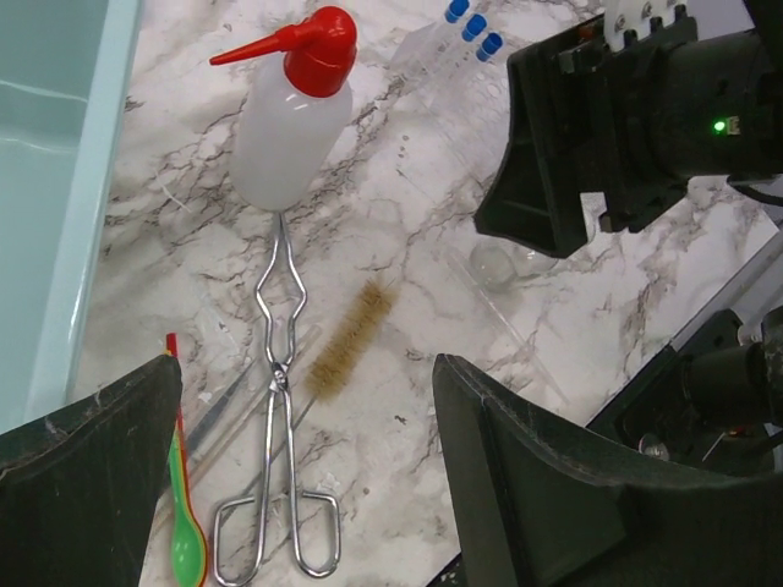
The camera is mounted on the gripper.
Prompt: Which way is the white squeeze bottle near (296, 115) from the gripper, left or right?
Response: Pretty sure it's left.

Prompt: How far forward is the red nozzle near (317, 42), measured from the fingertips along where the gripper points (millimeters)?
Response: It's 178mm.

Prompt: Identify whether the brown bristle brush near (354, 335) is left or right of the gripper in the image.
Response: Looks like right.

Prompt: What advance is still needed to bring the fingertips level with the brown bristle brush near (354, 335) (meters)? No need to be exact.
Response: The brown bristle brush near (354, 335): 0.14m.

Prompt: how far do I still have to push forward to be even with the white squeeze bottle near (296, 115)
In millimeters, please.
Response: Roughly 180mm.

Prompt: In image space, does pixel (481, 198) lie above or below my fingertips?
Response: Pixel (481, 198) appears above the fingertips in the photo.

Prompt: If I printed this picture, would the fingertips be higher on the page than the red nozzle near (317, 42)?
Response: No.

